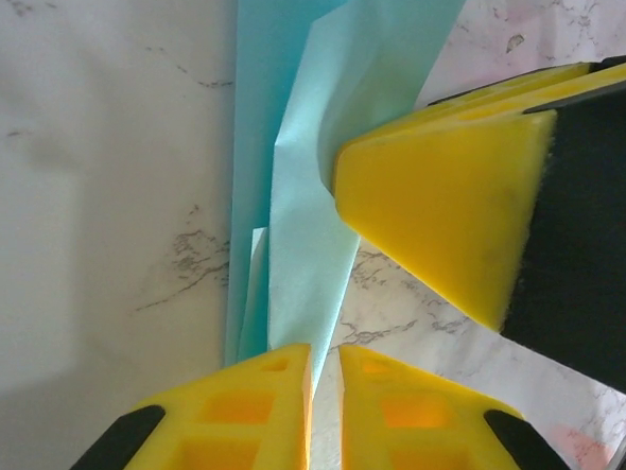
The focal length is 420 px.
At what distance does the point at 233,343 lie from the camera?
95 millimetres

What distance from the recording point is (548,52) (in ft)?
0.575

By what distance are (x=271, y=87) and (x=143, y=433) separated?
0.230 feet

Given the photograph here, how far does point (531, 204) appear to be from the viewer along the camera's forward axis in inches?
2.36

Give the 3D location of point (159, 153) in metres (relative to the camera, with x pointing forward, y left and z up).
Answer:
(0.079, 0.029, 0.016)

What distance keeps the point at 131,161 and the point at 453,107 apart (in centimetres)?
7.0

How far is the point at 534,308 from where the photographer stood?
6.4 cm

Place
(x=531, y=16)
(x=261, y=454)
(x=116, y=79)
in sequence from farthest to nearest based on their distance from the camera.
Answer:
1. (x=531, y=16)
2. (x=116, y=79)
3. (x=261, y=454)

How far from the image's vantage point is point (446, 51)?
131mm

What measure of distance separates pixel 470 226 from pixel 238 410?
4.9 cm

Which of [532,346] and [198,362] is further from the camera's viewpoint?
[198,362]

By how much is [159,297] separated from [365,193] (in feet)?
0.150

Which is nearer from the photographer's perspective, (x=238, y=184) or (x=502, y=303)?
(x=502, y=303)

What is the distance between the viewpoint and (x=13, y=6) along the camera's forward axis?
0.063 meters

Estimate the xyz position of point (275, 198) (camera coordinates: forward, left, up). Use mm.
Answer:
(91, 8, 8)

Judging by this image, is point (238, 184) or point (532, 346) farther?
point (238, 184)

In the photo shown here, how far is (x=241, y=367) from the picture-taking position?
0.254 feet

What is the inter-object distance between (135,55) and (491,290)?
0.073 meters

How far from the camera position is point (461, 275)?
0.223 ft

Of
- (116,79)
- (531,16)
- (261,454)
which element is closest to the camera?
(261,454)

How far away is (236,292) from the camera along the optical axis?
0.306 ft

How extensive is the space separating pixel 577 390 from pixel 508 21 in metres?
0.230

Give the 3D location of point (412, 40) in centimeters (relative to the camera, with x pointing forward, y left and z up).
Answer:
(11.4, -2.8, 5.4)
